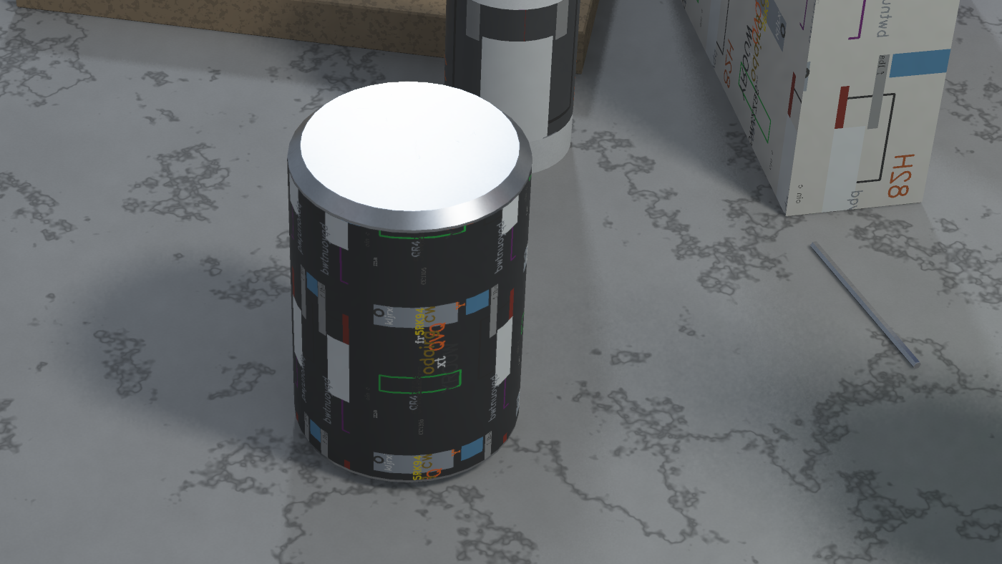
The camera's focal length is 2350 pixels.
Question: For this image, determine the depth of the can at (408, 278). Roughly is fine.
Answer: It's 0.69 metres away.

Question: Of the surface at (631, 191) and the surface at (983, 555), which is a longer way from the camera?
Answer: Looks like the surface at (631, 191).

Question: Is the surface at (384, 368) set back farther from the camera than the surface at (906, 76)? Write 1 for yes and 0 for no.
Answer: 0

